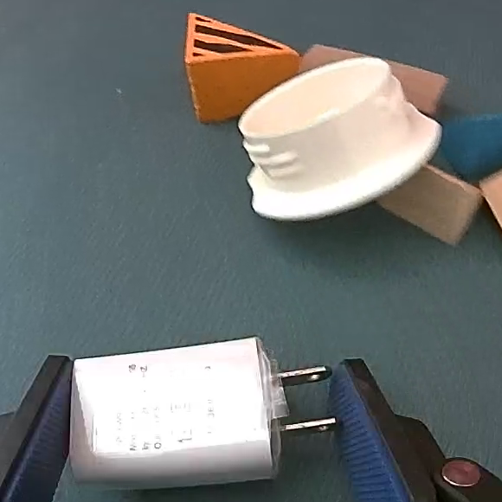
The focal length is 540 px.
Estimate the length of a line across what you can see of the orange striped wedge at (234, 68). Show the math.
True span ≈ 3.8 cm
Edges: (216, 122), (247, 31)
Apparent span = √((247 - 216)² + (122 - 31)²) = 96 px
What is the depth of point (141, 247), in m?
0.175
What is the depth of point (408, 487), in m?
0.072
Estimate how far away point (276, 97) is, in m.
0.175
